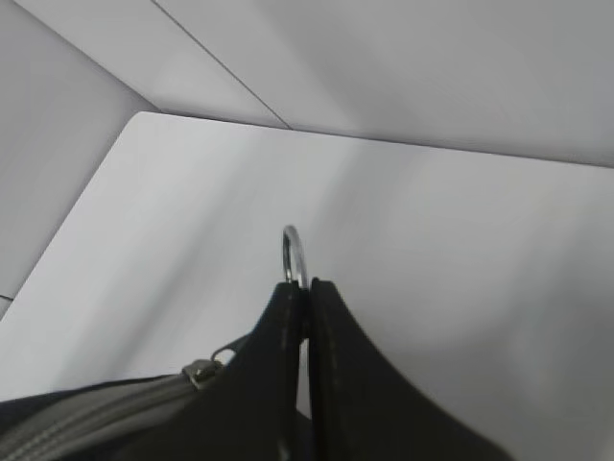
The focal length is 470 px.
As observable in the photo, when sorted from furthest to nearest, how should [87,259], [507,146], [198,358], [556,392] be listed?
[87,259] > [198,358] > [507,146] > [556,392]

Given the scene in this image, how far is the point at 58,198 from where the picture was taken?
0.701m

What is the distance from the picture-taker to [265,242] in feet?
1.254

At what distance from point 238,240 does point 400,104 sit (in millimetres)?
190

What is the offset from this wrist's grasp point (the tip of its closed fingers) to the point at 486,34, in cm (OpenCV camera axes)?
(7.3, -9.8, 7.1)

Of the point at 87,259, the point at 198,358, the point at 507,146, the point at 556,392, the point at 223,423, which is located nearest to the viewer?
the point at 223,423

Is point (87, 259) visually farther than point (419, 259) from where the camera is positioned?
Yes

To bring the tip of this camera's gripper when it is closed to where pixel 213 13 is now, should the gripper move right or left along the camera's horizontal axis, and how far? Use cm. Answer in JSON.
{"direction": "left", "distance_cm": 6.0}

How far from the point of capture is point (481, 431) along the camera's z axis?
219 mm

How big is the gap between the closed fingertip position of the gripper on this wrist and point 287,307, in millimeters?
22

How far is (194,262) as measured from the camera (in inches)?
17.07

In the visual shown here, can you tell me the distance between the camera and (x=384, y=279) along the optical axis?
29.2 cm

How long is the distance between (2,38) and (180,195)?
348 millimetres

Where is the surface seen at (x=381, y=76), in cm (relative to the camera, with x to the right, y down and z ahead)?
(4.1, -7.7, 26.7)

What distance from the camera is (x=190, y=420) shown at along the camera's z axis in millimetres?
64

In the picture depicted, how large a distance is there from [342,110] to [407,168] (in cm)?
6.3

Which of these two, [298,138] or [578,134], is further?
[298,138]

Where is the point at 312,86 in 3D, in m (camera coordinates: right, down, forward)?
(0.002, -0.088, 0.328)

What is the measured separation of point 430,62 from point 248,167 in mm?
251

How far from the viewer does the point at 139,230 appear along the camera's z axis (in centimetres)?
53.3

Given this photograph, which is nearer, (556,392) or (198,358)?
(556,392)

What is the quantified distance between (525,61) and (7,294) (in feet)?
2.415

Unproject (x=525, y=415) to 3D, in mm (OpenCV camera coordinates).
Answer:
(96, 90, 211)

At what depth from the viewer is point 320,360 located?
82mm

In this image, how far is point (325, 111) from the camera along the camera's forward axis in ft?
1.175

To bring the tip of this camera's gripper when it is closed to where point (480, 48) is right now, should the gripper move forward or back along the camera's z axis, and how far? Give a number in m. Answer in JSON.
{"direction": "forward", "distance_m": 0.081}

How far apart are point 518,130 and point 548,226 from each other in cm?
5.2
